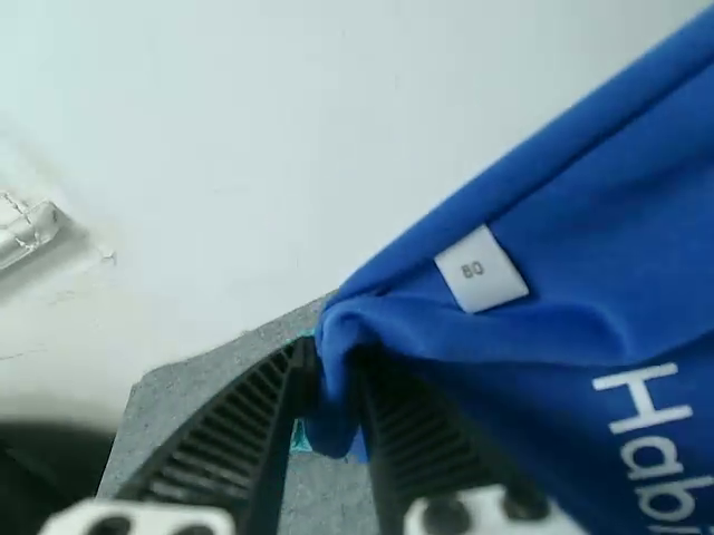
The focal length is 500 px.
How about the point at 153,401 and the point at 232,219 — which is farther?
the point at 153,401

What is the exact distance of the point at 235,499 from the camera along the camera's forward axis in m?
0.081

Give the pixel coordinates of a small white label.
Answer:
(476,271)

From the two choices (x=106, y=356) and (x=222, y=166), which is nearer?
(x=222, y=166)

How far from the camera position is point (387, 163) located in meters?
0.554

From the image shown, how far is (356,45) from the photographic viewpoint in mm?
484

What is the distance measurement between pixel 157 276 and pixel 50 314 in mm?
150

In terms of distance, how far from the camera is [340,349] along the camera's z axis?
125 millimetres

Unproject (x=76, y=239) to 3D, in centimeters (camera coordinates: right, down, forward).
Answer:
(-31.7, -3.4, 57.5)

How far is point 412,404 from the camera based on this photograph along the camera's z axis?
10.6 centimetres

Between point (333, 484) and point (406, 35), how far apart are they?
1.377 feet

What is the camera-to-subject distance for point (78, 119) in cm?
50.1

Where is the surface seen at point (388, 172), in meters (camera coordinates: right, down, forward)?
(0.037, -0.108, 0.560)

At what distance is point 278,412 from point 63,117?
513mm

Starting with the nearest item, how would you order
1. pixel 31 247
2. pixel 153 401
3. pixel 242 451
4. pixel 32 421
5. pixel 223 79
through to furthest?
pixel 242 451, pixel 223 79, pixel 31 247, pixel 153 401, pixel 32 421

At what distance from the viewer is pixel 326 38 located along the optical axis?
1.572 feet

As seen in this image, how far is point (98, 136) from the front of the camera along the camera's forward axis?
0.512m

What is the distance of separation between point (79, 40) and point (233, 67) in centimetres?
13.8
